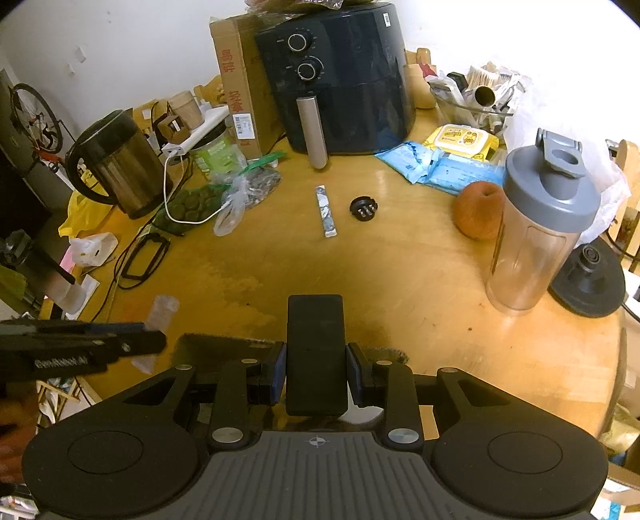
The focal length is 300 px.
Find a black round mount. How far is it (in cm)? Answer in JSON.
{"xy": [363, 208], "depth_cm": 41.5}
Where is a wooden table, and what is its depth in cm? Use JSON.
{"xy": [400, 280], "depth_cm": 35.5}
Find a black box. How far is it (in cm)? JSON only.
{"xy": [316, 353], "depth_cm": 13.2}
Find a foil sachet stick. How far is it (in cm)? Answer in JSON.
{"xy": [326, 212], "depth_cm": 44.5}
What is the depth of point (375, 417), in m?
0.207
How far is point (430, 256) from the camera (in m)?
0.364
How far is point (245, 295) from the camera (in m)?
0.404
